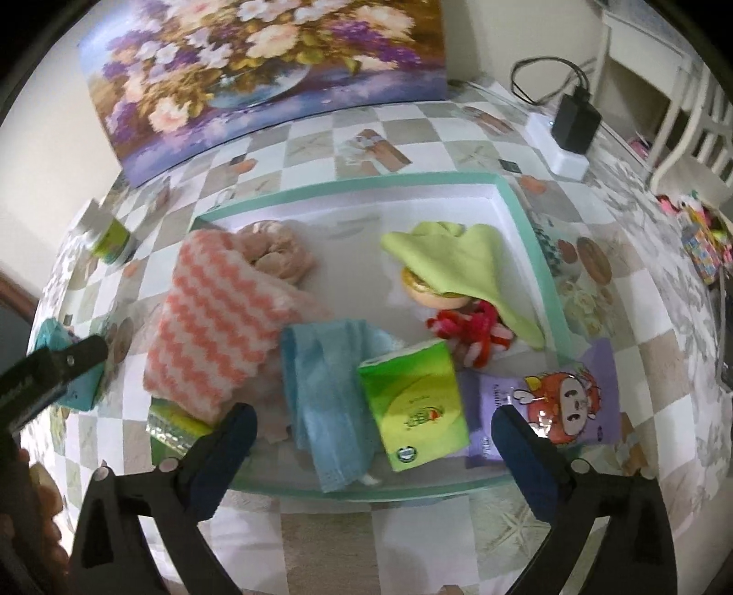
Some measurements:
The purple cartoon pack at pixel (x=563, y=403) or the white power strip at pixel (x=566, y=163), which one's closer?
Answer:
The purple cartoon pack
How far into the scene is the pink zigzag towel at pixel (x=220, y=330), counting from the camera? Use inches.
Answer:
Around 5.9 inches
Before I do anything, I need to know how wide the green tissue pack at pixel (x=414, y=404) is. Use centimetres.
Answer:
Around 4.6 centimetres
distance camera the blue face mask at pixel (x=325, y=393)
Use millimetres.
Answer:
Around 138 millimetres
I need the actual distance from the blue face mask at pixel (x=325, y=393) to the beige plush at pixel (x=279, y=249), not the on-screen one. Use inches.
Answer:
Around 5.0 inches
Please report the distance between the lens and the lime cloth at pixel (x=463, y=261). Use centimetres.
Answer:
Around 16.9 centimetres
